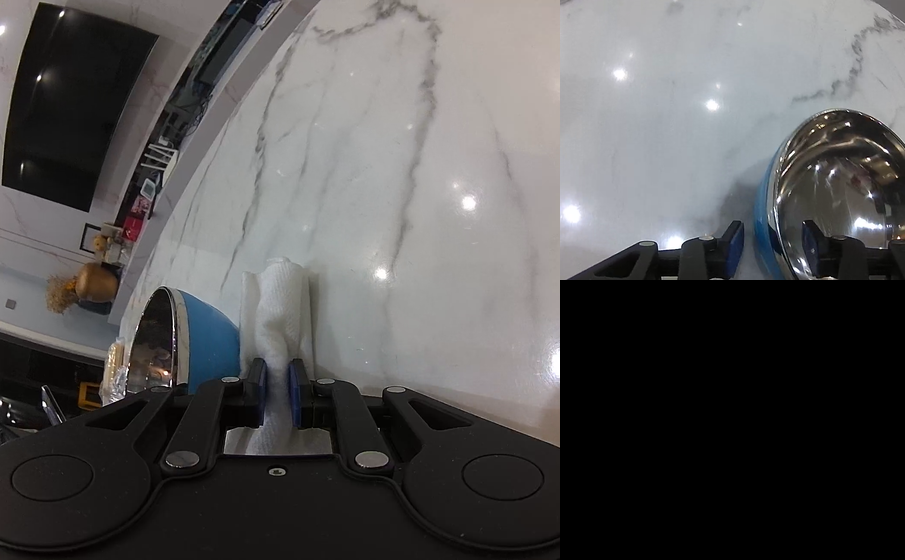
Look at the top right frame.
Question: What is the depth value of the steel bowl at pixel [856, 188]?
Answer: 17.3 cm

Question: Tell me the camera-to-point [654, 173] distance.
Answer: 16.9 cm

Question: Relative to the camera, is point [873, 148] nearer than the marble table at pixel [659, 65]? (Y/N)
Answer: Y

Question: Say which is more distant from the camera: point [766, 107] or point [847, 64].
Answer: Point [847, 64]

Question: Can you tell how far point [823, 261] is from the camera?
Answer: 8.9 cm

